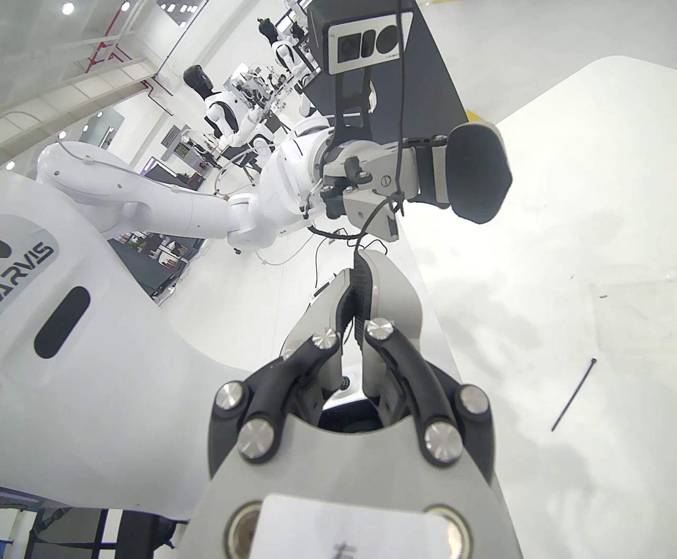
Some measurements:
Checking: how far is pixel [292, 323] from my camera right now?
Answer:
The distance from the camera to pixel [292, 323] comes out to 173.7 cm.
Checking: how far is pixel [379, 217] from my camera right now?
Answer:
The distance from the camera to pixel [379, 217] comes out to 19.7 cm.
Checking: how far is pixel [327, 102] from my camera right now?
Answer:
The distance from the camera to pixel [327, 102] comes out to 138.3 cm.
Checking: how far is pixel [437, 324] from my camera right now?
Answer:
The distance from the camera to pixel [437, 324] comes out to 42.5 cm.
Checking: how far is pixel [524, 132] from my camera right now?
Answer:
The distance from the camera to pixel [524, 132] comes out to 54.0 cm.
Checking: how far is pixel [390, 351] from my camera right now?
Answer:
The distance from the camera to pixel [390, 351] comes out to 7.8 cm.
